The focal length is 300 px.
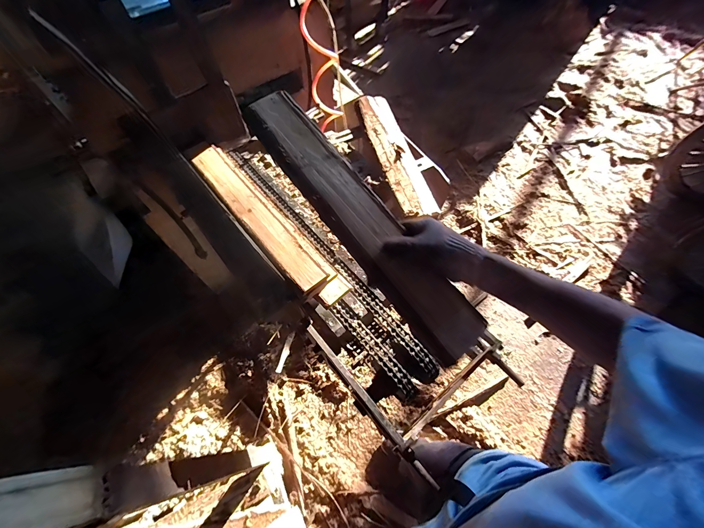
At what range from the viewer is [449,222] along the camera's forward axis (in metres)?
1.78

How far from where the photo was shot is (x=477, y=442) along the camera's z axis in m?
1.20

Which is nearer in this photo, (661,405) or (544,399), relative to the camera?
(661,405)

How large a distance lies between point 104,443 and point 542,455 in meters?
1.73

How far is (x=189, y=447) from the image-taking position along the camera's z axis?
1.19 metres

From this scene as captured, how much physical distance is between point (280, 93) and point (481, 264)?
1.332ft

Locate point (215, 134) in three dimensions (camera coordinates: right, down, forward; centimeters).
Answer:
(-33.5, -32.0, 73.9)

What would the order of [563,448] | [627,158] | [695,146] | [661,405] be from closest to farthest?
[661,405] < [563,448] < [695,146] < [627,158]

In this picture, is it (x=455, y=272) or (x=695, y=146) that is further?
(x=695, y=146)

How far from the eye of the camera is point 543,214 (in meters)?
1.80

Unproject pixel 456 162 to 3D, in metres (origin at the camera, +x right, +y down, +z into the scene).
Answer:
(0.682, -0.661, 1.954)

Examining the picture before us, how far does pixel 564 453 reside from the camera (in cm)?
117.1

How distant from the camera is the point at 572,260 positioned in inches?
65.05

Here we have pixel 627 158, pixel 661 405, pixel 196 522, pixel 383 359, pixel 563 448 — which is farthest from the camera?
pixel 627 158

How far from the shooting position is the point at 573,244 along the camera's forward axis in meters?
1.70

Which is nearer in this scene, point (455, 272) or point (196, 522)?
point (455, 272)

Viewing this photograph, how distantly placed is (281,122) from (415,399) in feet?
3.96

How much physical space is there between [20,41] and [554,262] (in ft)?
6.80

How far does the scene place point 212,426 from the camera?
1.24 meters

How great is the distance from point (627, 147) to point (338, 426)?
8.409ft

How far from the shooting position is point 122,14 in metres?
0.51

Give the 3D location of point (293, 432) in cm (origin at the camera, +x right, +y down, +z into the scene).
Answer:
(-23.6, 68.3, 121.4)

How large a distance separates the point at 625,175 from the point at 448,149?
1168 millimetres
